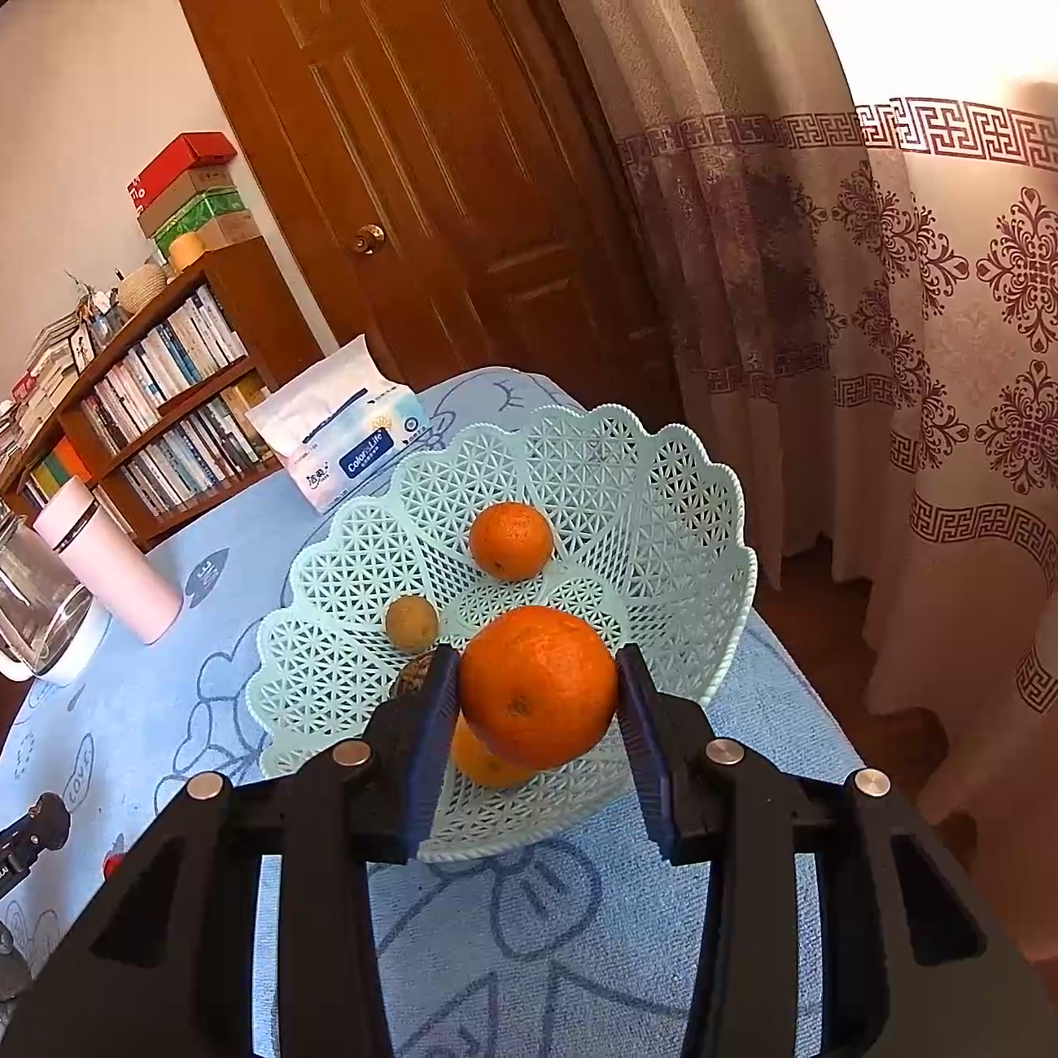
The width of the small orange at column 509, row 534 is 4.0 cm.
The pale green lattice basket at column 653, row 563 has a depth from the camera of 21.4 cm.
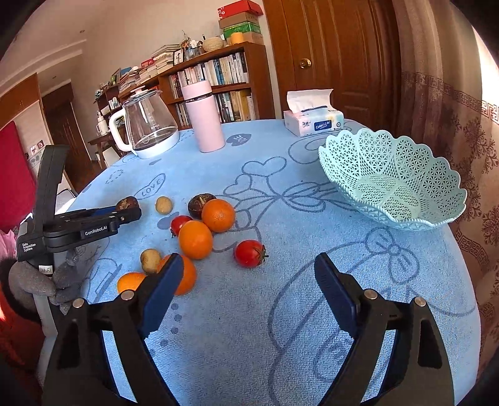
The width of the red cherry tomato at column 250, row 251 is 3.0 cm.
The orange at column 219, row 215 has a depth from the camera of 20.7 cm.
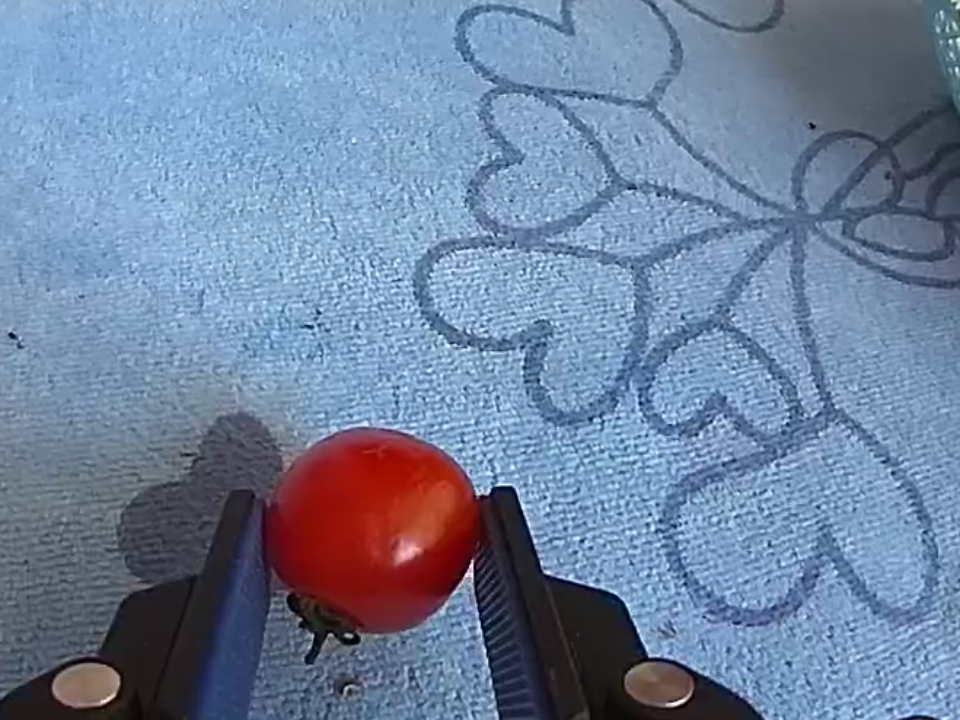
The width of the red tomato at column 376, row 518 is 2.7 cm.
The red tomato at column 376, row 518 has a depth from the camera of 11.1 cm.
